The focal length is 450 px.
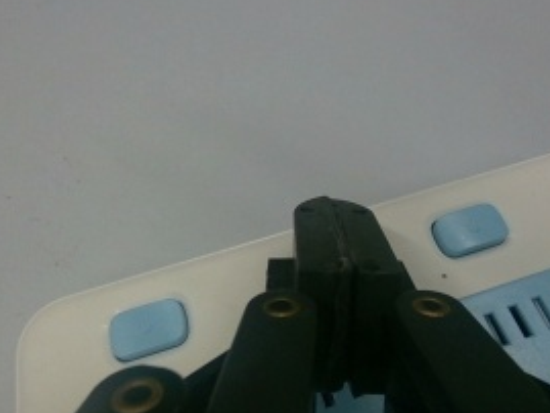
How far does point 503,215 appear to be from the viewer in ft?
0.38

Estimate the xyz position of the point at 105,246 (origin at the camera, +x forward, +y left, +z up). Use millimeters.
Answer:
(152, 58, -14)

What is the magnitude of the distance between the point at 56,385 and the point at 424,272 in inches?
3.58

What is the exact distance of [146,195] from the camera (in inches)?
6.38

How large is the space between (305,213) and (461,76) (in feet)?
0.41

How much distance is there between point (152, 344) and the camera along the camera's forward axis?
0.10 metres

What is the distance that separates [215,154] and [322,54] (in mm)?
68

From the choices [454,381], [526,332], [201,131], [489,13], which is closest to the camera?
[454,381]

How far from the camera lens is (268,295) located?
0.242 ft

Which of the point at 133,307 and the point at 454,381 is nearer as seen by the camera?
the point at 454,381

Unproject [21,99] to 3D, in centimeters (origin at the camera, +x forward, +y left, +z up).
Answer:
(19.1, 10.7, 4.5)

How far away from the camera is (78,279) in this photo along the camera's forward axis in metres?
0.15

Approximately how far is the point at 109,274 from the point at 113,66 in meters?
0.10

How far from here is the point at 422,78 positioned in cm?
18.3

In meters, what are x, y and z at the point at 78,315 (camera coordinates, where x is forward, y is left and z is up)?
(0.110, 0.048, -0.027)

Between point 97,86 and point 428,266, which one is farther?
point 97,86

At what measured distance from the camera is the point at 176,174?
166mm

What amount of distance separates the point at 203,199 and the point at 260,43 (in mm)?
83

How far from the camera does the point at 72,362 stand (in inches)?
4.12

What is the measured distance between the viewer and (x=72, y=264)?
150 millimetres

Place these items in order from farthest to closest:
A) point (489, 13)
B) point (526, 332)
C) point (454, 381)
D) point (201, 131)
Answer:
point (489, 13) → point (201, 131) → point (526, 332) → point (454, 381)

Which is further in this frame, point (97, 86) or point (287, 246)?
point (97, 86)

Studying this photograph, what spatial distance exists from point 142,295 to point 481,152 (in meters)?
0.13
